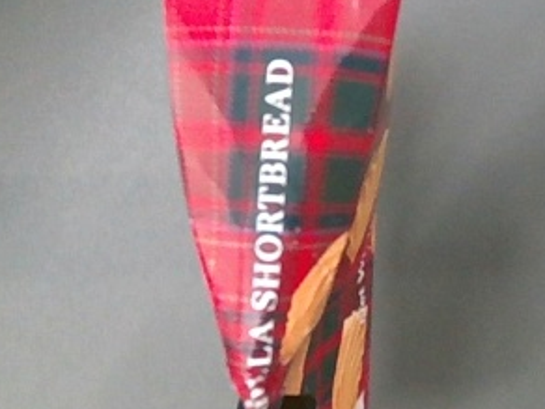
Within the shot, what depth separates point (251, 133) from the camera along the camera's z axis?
0.405 feet

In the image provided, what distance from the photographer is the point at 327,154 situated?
12.4 centimetres

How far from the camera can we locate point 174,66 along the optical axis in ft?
0.413

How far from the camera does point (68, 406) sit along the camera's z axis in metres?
0.419

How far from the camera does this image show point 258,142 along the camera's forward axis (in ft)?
0.405

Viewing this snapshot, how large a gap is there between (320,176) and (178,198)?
0.275 meters

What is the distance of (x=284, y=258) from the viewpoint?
0.126m

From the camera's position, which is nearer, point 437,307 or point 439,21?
point 439,21

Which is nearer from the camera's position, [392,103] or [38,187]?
[392,103]

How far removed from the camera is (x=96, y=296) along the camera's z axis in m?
0.407

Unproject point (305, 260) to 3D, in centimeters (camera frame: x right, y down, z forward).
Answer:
(0.6, 1.0, 12.7)

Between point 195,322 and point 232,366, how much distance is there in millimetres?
279

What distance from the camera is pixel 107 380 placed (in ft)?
1.359

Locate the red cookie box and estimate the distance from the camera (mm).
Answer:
(282, 152), 123 mm

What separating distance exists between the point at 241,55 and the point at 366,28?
22 mm

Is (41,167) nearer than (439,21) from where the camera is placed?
No

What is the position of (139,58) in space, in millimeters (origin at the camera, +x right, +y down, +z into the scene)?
(-69, -76, 382)

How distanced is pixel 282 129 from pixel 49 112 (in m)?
0.296
